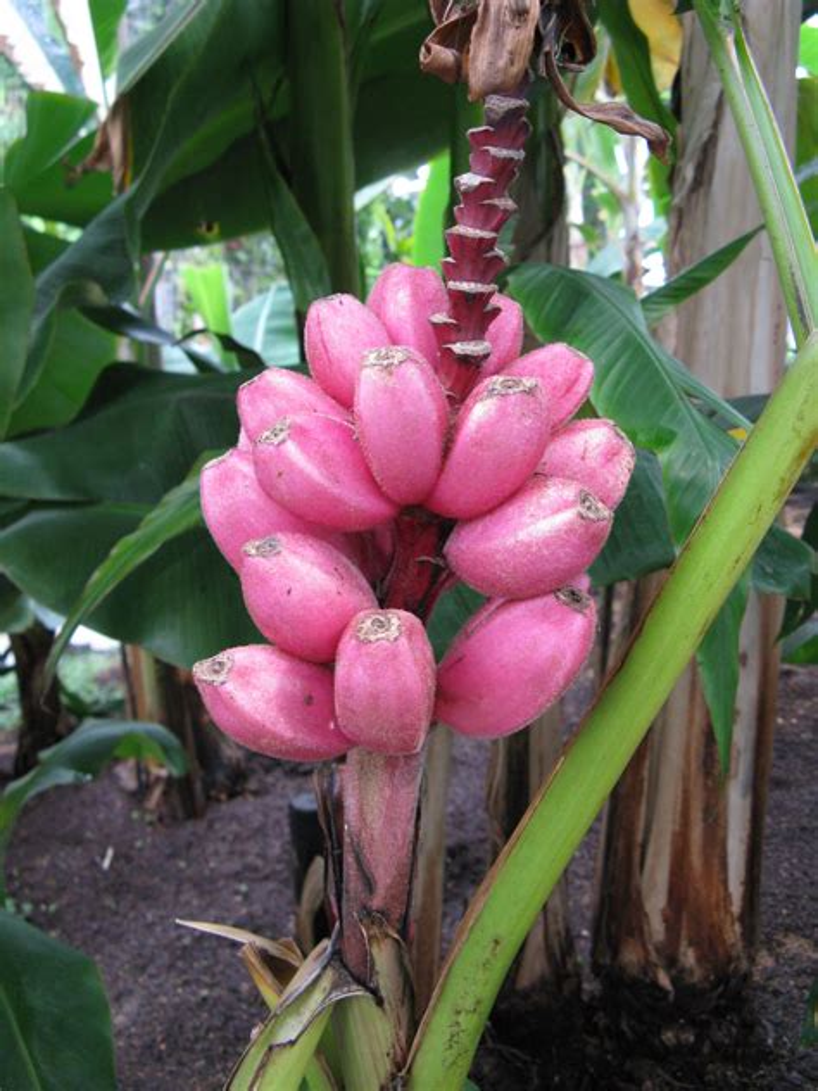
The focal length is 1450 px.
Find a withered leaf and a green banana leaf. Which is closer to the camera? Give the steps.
Withered leaf: pixel (608, 111), depth ≈ 67.8 cm
Green banana leaf: pixel (665, 434), depth ≈ 99.1 cm
Comparison: 67.8 < 99.1
Closer: withered leaf
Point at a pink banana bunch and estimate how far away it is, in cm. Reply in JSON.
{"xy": [406, 529], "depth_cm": 69.8}
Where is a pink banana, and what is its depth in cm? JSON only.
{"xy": [530, 541], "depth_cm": 64.0}
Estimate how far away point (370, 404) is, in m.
0.642
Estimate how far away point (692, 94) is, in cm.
148.1
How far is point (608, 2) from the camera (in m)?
1.263
